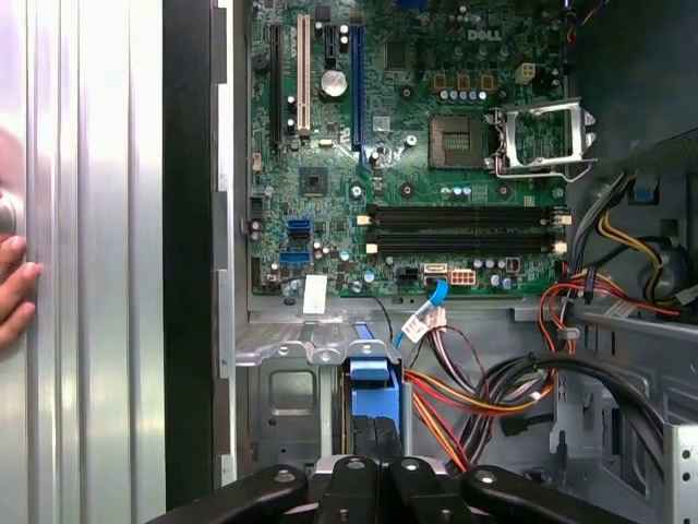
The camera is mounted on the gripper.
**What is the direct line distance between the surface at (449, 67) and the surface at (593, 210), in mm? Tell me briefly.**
Between the surface at (449, 67) and the surface at (593, 210), the distance is 155 millimetres.

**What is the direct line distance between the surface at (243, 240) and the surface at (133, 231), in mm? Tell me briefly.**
Between the surface at (243, 240) and the surface at (133, 231), the distance is 98 millimetres.

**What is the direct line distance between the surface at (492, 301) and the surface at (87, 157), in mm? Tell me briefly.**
Between the surface at (492, 301) and the surface at (87, 157), the distance is 340 millimetres.

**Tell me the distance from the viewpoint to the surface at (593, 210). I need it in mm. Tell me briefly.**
The estimated depth of the surface at (593, 210) from the camera is 325 millimetres.

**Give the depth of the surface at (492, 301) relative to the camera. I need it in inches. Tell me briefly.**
The surface at (492, 301) has a depth from the camera of 13.4 inches.

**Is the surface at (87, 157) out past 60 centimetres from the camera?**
No

